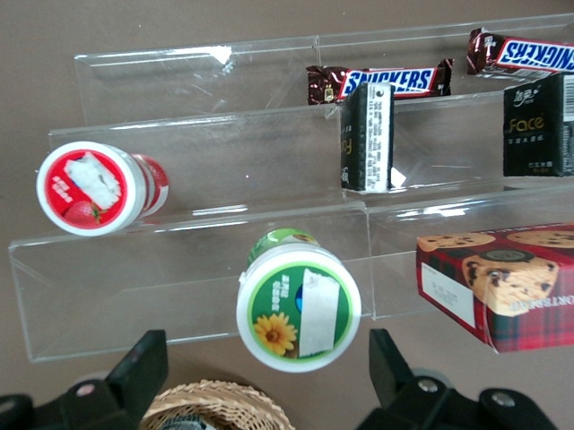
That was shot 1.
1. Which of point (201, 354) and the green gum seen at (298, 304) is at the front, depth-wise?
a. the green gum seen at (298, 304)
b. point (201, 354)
a
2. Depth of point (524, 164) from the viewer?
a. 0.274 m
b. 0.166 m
a
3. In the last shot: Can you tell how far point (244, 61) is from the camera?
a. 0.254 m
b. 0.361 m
b
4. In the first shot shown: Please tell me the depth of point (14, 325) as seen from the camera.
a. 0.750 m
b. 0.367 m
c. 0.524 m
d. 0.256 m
b
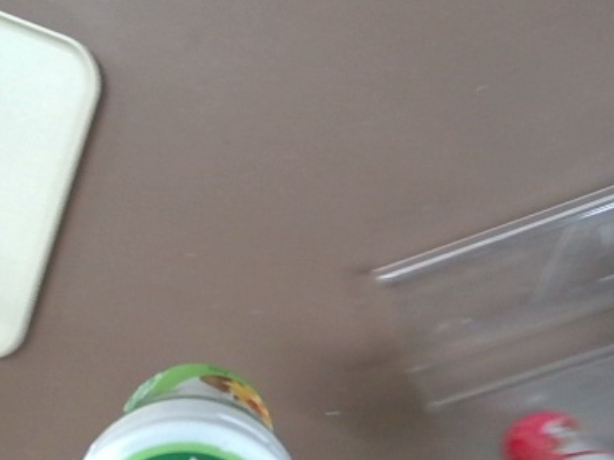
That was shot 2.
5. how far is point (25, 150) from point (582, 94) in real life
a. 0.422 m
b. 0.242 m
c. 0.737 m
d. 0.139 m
a
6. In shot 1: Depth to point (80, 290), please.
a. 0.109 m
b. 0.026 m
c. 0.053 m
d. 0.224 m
d
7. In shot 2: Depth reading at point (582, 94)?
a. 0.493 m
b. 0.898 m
a
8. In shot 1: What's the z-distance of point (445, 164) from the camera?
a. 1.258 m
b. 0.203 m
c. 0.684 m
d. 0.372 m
d
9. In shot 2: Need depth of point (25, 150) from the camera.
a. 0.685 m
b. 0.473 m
b
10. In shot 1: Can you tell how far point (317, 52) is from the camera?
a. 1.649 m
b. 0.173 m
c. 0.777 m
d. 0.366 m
d
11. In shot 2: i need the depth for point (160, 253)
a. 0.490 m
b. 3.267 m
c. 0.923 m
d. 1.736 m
a
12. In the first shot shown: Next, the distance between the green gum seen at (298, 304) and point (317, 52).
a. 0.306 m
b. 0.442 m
a
